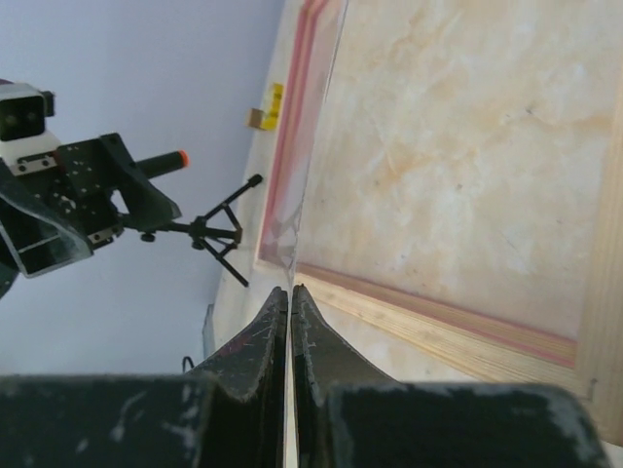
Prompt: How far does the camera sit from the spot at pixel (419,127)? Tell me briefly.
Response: 24.9 centimeters or so.

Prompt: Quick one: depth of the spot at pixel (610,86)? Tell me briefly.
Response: It's 14.1 centimeters away.

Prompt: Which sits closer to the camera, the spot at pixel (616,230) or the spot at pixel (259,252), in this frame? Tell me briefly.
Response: Should be the spot at pixel (616,230).

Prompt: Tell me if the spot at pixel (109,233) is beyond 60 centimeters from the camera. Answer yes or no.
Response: No

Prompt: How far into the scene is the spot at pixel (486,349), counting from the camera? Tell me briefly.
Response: The spot at pixel (486,349) sits about 14.4 centimeters away.

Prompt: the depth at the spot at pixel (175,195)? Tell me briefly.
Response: 84.8 centimeters from the camera.

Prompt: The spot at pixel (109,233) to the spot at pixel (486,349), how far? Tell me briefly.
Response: I get 37.2 centimeters.

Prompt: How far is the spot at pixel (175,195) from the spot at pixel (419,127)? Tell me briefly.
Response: About 68.8 centimeters apart.

